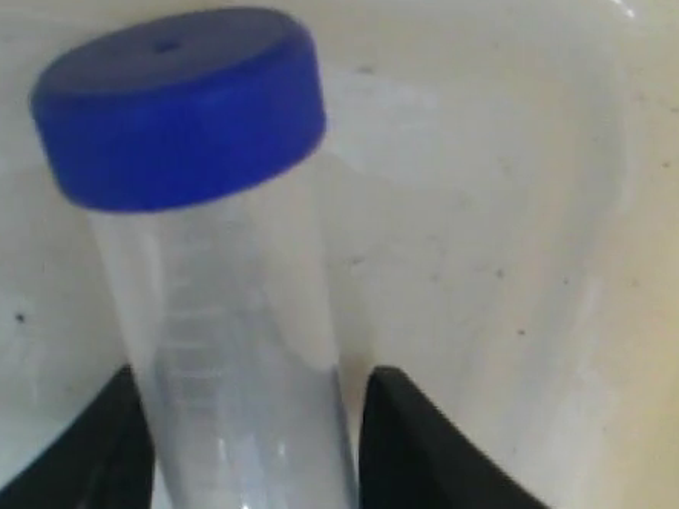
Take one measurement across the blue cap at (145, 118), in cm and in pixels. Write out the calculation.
Physical size ≈ 3.3 cm
Edge pixels: (44, 140), (321, 80)
Size in pixels = √((321 - 44)² + (140 - 80)²) = 283 px
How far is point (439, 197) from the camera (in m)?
0.114
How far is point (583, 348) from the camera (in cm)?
12.4
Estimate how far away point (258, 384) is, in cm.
10.3
